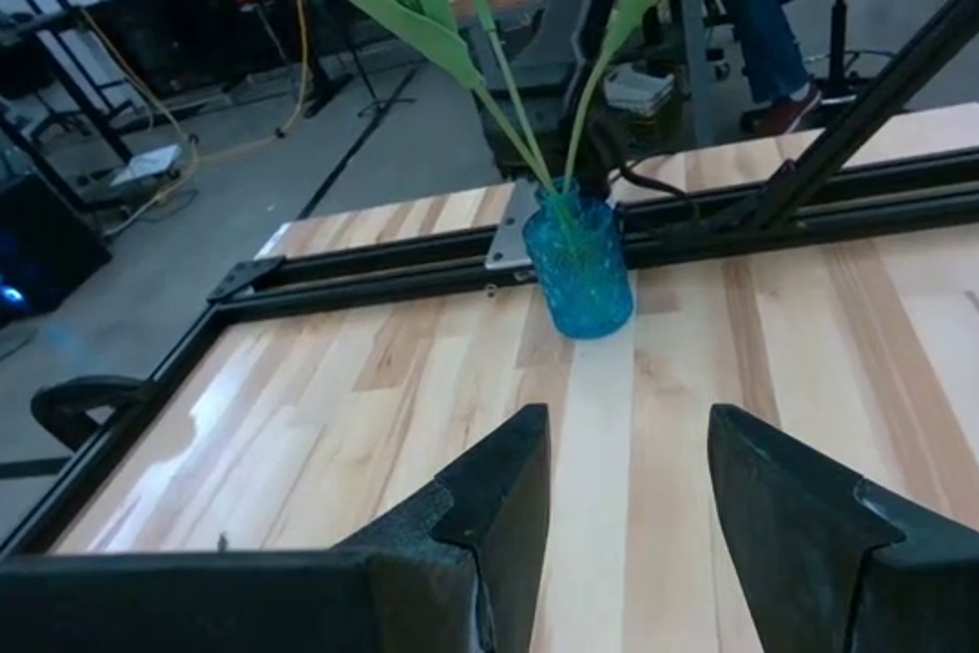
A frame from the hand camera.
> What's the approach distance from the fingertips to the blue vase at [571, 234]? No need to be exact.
29cm.
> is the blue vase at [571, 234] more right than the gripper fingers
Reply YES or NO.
NO.
